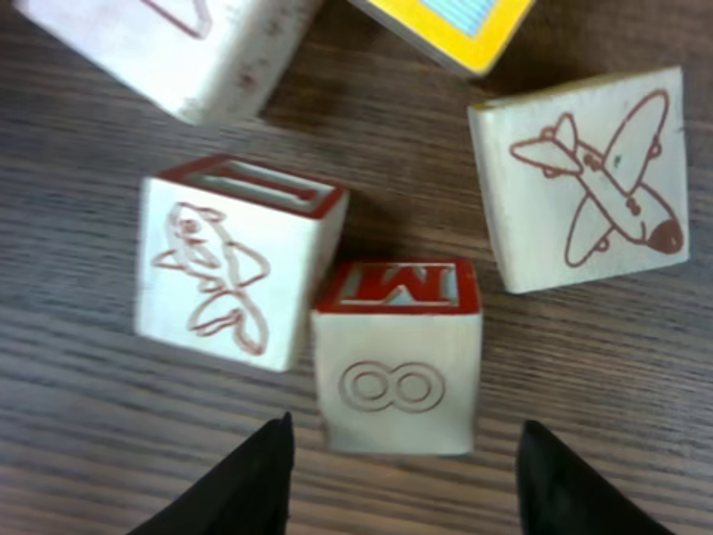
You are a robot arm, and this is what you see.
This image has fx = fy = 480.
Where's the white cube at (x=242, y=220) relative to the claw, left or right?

Left.

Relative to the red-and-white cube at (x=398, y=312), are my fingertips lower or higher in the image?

In the image, the fingertips appear lower than the red-and-white cube at (x=398, y=312).

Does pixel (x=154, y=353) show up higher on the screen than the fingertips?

Yes.

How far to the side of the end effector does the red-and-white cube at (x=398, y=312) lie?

Left by 1 millimeter.

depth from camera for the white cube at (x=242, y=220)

78 millimeters.

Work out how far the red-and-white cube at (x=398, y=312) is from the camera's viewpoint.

83 millimeters.

